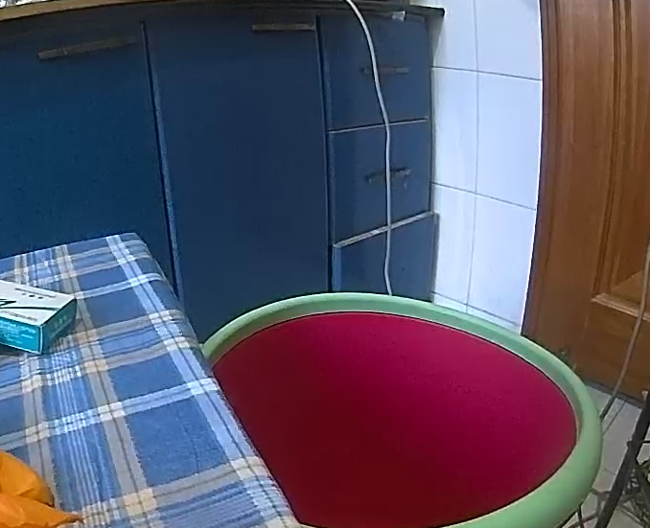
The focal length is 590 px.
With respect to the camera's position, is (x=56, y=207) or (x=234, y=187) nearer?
(x=56, y=207)

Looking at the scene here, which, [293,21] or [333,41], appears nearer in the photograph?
[293,21]

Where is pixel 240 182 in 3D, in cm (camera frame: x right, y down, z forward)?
(-14.4, -14.3, 102.0)

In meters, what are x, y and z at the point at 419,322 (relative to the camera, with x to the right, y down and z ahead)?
(0.070, 0.041, 0.430)

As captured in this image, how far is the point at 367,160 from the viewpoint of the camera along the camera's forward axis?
4.150 ft

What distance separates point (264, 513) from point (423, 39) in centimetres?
130.7

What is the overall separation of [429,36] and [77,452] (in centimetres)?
132.6

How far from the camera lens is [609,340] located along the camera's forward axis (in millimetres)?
1205

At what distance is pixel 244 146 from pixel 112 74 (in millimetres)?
282

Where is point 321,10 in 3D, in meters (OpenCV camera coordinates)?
(0.018, -0.485, 1.058)

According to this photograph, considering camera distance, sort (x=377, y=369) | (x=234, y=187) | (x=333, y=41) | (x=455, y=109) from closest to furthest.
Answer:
(x=377, y=369)
(x=234, y=187)
(x=333, y=41)
(x=455, y=109)

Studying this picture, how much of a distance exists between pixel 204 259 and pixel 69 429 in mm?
763

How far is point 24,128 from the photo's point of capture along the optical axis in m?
0.709

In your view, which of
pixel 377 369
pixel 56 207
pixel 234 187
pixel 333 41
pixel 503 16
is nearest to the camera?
pixel 377 369

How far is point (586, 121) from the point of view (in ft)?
3.645

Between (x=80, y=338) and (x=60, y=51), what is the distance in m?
0.555

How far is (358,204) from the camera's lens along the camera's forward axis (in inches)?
50.28

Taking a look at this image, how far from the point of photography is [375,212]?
133.0cm

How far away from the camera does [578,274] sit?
4.013 feet

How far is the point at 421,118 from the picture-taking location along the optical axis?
1.379m

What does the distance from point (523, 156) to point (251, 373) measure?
109.3 cm

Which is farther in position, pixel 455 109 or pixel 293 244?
pixel 455 109

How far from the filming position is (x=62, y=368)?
0.302m
